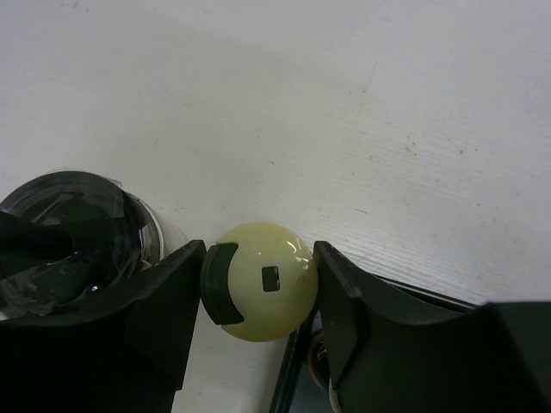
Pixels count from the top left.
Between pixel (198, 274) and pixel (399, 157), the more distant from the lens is pixel (399, 157).
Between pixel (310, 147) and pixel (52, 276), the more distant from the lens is pixel (310, 147).
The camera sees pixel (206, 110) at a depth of 26.0 centimetres.
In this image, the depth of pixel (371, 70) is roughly 27.9 centimetres.
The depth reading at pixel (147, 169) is 24.7 centimetres.
